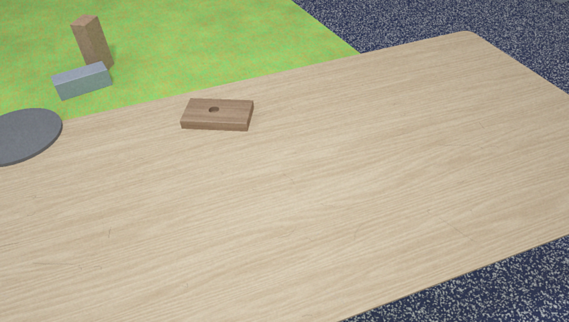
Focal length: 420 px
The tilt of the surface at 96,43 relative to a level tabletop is 90°.
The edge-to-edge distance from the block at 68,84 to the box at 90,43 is 0.2 inches.
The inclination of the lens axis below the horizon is 43°.
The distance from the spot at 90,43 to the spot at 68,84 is 2.3 inches.
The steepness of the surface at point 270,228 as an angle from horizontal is 0°.
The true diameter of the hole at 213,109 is 0.5 inches.
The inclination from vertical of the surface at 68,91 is 0°.
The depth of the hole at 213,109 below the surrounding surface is 0.2 inches.
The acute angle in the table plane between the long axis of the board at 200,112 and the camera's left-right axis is 6°.
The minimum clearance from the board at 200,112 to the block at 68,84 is 4.8 inches.
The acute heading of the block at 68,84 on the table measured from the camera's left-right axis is 32°.
